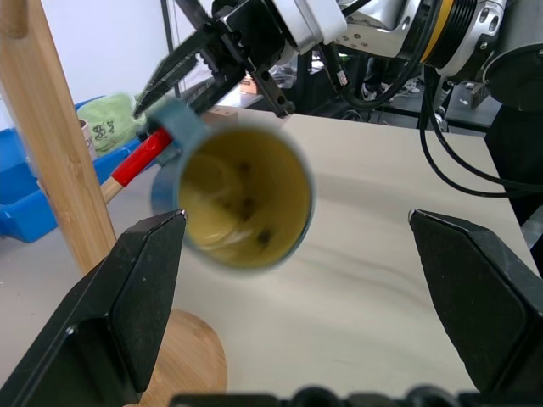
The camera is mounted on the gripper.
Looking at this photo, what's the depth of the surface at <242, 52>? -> 7.6 in
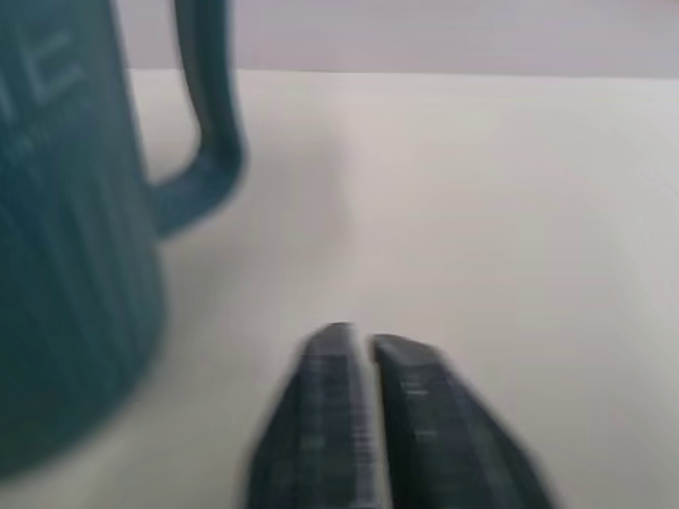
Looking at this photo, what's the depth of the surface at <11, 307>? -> 3.2 in
